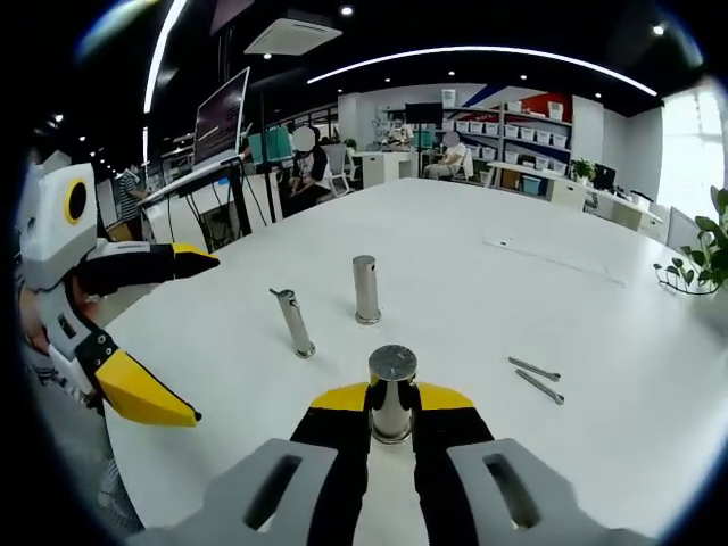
Distance between the surface at (274, 354) and the surface at (282, 184) please
Tell me briefly.
The distance from the surface at (274, 354) to the surface at (282, 184) is 2.26m.
Depth to the surface at (352, 179), please. Tell me briefly.
The camera is separated from the surface at (352, 179) by 3.37m.
Is the surface at (513, 328) located more distant from the camera compared to the surface at (513, 148)?
No.
